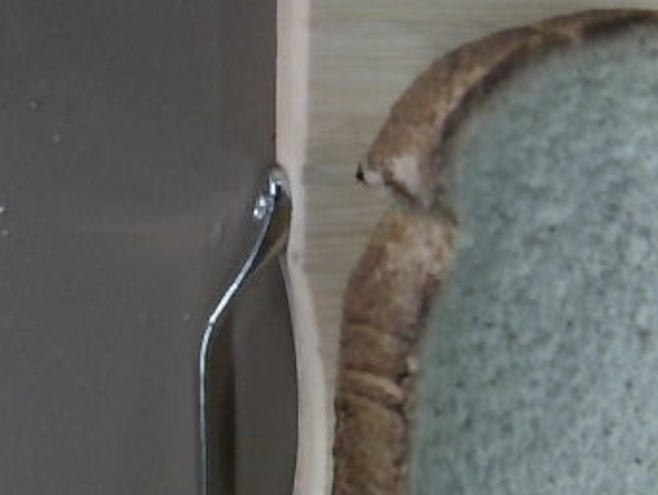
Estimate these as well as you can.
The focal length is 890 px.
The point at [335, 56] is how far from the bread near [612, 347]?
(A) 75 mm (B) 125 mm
A

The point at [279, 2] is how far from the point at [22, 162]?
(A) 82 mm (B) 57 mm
B

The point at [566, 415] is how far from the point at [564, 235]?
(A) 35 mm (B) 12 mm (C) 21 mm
A

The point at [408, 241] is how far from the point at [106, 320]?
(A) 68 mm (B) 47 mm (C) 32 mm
A

